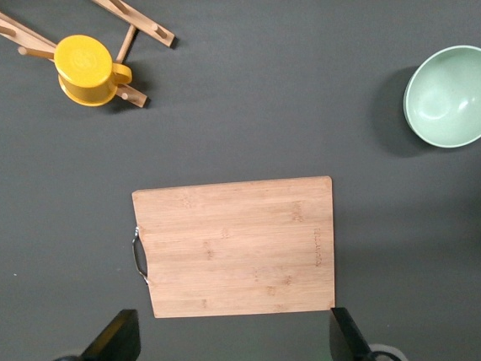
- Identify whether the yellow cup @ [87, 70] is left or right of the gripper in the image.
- left
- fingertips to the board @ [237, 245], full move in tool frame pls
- left by 0.021 m, down by 0.040 m and forward by 0.390 m
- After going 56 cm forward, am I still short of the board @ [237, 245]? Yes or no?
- no
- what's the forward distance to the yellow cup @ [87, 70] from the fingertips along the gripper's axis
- 0.268 m
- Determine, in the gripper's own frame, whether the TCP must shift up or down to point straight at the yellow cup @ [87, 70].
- up
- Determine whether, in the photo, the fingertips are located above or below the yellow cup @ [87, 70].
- below
